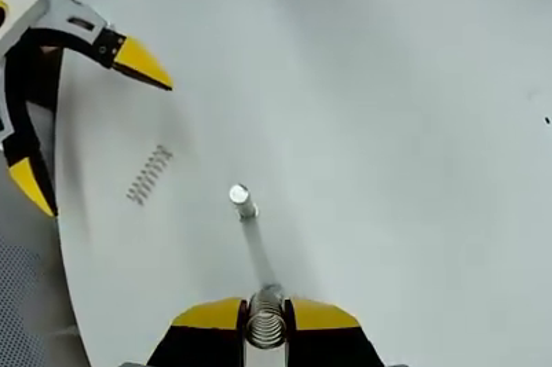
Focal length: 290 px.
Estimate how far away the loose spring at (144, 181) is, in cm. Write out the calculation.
Physical span ≈ 5.4 cm
Edge pixels: (133, 201), (165, 147)
Span in pixels = √((165 - 133)² + (201 - 147)²) = 63 px
Distance = focal length · physical span / span in pixels = 290 · 5.4 / 63 = 24.9 cm
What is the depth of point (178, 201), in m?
0.231
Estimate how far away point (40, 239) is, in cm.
22.8
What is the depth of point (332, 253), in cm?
21.0
